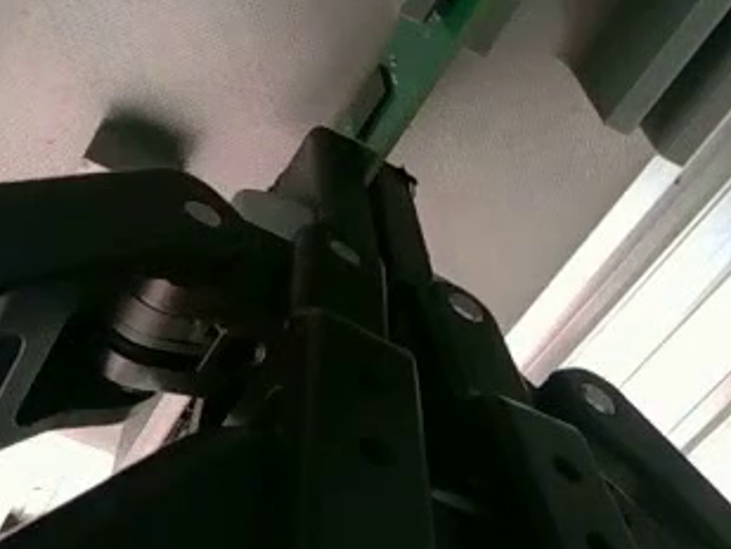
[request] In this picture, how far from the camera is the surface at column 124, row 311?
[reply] 0.11 m.
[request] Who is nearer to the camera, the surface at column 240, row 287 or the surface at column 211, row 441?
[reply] The surface at column 211, row 441 is closer.
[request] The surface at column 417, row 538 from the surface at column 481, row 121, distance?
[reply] About 0.10 m.
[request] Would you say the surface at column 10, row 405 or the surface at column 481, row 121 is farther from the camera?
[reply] The surface at column 481, row 121 is the more distant one.
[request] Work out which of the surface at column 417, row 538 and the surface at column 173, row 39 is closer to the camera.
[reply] The surface at column 417, row 538 sits closer.
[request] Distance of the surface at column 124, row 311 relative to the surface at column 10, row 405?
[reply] Estimated: 0.02 m.
